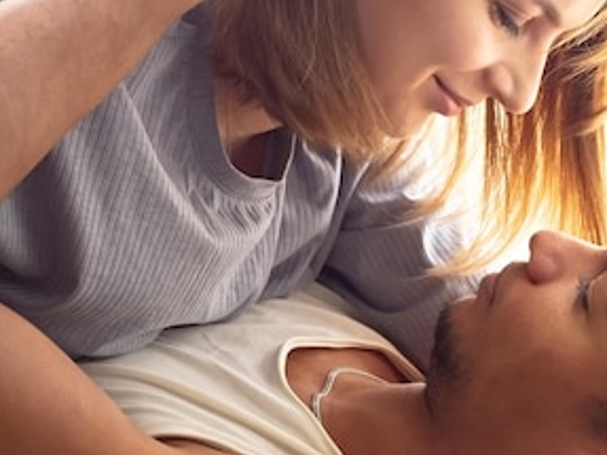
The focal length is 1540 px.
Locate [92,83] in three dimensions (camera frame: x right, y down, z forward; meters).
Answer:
(-0.15, -0.10, 1.07)

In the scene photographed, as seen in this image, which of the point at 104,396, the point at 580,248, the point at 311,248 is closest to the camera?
the point at 104,396

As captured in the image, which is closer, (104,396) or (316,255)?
(104,396)

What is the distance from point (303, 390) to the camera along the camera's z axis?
1297mm

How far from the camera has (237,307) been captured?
4.64ft

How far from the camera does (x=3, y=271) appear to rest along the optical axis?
1.22m

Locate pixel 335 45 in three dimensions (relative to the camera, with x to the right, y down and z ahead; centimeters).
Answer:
(3, -16, 132)

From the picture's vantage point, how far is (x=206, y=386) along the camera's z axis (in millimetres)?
1237

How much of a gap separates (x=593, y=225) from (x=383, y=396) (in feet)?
1.22

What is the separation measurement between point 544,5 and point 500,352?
297 mm

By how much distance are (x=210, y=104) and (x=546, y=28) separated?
0.29 meters

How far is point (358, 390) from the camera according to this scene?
1316 mm

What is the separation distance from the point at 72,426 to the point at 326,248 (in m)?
0.57

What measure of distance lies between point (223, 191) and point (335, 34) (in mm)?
165

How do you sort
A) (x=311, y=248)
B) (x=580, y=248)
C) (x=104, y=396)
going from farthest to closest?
1. (x=311, y=248)
2. (x=580, y=248)
3. (x=104, y=396)

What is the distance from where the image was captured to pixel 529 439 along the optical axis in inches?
46.9

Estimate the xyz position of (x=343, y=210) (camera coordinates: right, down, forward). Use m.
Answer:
(0.04, -0.02, 1.54)

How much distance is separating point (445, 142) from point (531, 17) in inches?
12.5

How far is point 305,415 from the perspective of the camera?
1.23 metres

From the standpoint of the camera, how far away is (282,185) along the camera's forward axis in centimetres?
139

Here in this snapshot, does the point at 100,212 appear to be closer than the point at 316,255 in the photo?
Yes

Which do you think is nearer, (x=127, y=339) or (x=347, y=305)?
(x=127, y=339)

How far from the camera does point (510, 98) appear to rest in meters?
1.32
